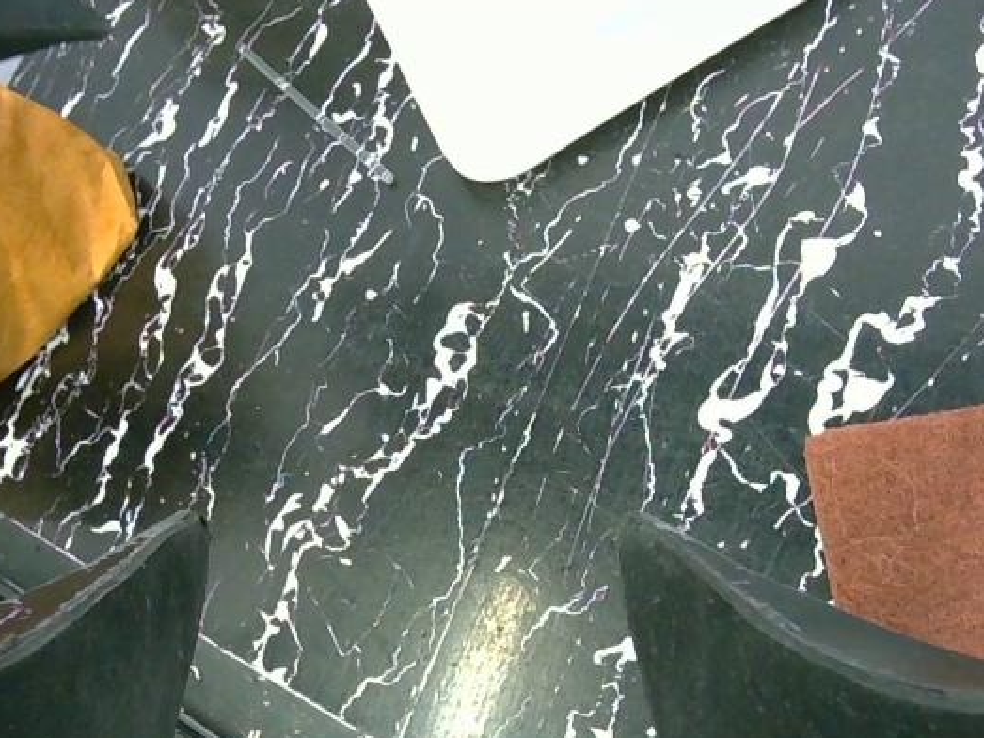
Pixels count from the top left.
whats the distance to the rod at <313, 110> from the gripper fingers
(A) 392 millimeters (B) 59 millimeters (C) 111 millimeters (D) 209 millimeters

A

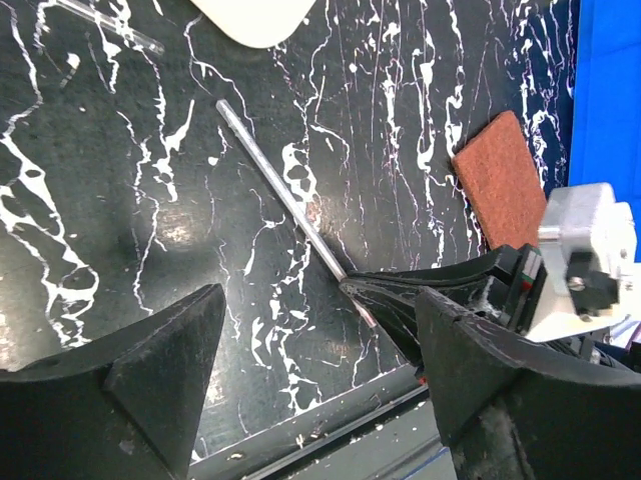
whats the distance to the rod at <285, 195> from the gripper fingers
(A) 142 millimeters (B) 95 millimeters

A

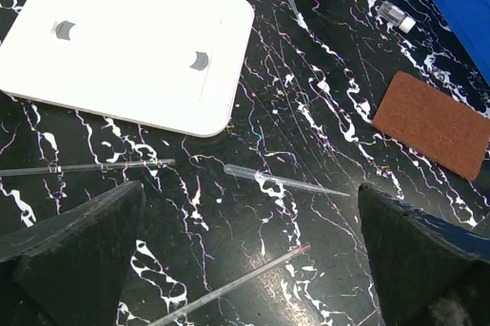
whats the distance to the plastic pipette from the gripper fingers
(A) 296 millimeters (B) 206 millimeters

A

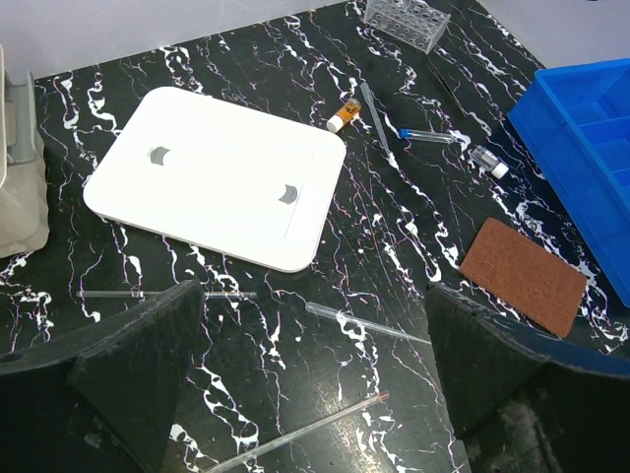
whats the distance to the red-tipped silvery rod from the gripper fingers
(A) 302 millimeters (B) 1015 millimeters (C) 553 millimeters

A

